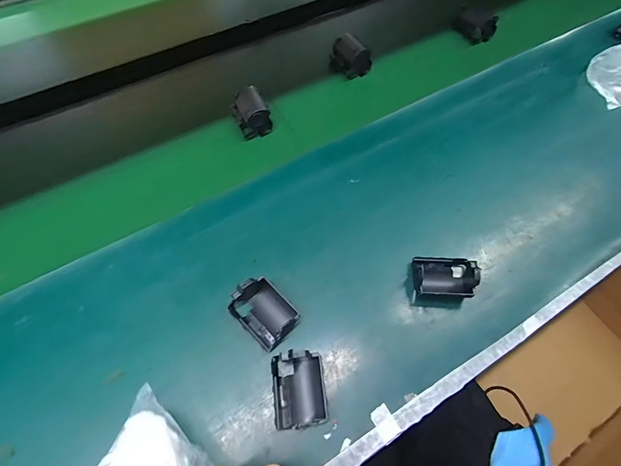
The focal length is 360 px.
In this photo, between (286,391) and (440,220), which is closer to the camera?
(286,391)

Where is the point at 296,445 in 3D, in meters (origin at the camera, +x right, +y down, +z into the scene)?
(-0.013, 0.213, 0.359)

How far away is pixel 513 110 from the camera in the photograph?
551 mm

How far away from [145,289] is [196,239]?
0.08 meters

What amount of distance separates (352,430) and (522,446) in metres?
0.26

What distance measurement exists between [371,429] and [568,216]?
0.39 metres

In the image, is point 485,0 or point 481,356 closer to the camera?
point 481,356

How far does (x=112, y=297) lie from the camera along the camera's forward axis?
430 millimetres

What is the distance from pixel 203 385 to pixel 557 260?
1.498 ft

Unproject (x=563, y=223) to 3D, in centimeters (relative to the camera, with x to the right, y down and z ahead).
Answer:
(34.7, -1.3, 46.5)

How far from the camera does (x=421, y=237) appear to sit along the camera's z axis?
0.47 metres

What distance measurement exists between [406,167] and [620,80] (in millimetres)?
425

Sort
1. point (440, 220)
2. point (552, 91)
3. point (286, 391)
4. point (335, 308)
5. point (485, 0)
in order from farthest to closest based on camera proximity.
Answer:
point (485, 0)
point (552, 91)
point (440, 220)
point (335, 308)
point (286, 391)

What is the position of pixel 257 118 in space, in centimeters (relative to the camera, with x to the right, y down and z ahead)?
(-7.5, -16.7, 53.0)

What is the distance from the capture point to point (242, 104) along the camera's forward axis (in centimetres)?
54.5

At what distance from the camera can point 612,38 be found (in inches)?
24.74

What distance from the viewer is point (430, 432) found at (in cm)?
48.8

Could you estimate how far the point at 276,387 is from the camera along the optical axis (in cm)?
37.7

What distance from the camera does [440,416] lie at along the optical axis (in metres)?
0.49

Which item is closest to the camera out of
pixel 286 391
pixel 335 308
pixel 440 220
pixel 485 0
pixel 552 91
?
pixel 286 391

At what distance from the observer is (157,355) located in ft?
1.33

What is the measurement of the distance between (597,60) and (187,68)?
0.99m

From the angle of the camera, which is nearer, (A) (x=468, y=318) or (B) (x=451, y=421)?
(A) (x=468, y=318)
